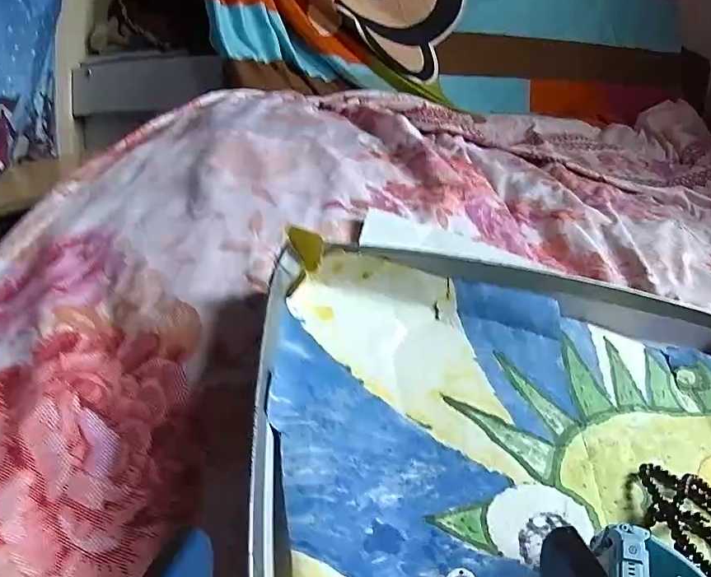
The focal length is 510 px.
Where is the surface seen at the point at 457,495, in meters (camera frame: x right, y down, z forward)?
(0.043, 0.087, 0.198)

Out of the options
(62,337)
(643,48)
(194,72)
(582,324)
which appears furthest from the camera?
(643,48)

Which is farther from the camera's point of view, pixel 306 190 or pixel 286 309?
pixel 306 190

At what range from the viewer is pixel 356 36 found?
1.240m

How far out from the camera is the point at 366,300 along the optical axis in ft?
0.907

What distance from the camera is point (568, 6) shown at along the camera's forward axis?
4.259 feet

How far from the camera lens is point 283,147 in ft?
1.480

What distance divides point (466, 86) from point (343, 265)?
51.57 inches

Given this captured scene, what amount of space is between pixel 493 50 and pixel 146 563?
5.036 ft

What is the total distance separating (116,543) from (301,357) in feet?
0.385

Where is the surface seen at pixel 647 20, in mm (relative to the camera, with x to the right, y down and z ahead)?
(895, -927, 1279)

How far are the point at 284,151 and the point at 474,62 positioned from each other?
1157 mm

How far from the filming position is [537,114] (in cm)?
138.2

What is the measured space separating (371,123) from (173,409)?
20.38 inches

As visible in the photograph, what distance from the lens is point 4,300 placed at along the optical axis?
0.277 m

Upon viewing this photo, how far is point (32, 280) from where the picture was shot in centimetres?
28.8

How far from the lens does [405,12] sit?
1.290 metres

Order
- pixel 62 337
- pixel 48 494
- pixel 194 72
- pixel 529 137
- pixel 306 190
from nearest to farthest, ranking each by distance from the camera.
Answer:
1. pixel 48 494
2. pixel 62 337
3. pixel 306 190
4. pixel 194 72
5. pixel 529 137

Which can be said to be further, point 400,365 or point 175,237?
point 175,237

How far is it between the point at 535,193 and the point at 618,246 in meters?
0.183

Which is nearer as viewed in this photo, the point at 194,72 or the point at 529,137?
the point at 194,72

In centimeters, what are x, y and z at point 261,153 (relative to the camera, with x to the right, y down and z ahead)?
(-8.1, -12.1, 43.1)

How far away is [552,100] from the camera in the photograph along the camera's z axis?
141.5cm
